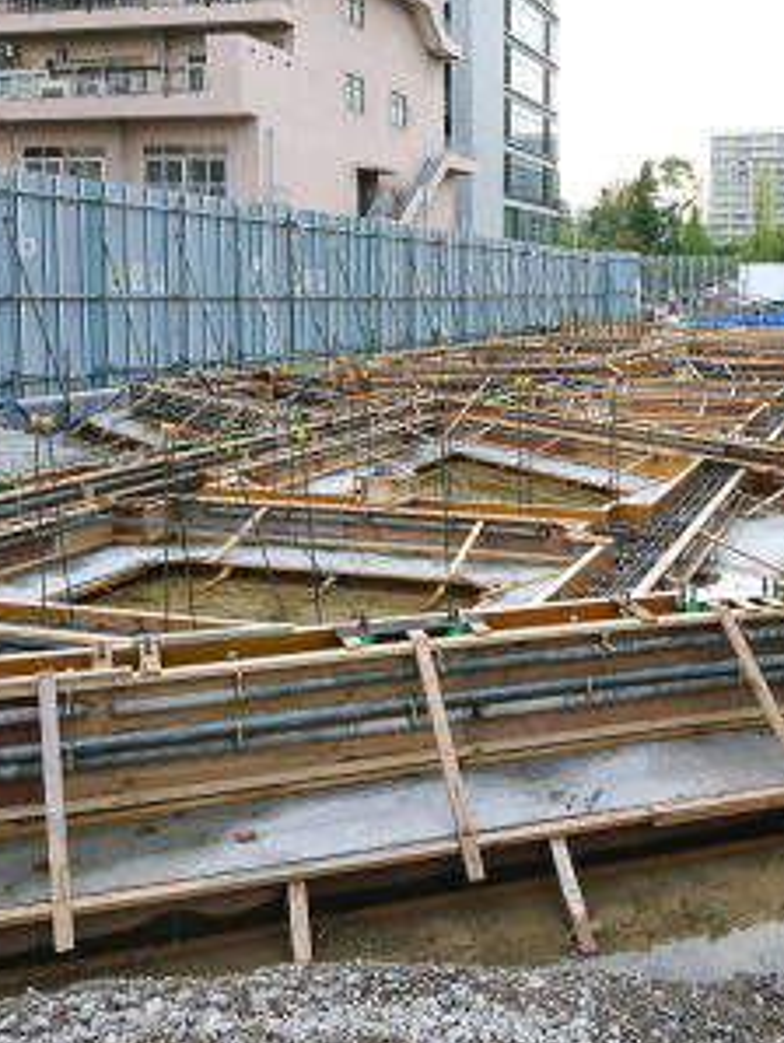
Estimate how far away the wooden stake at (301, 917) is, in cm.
437.9
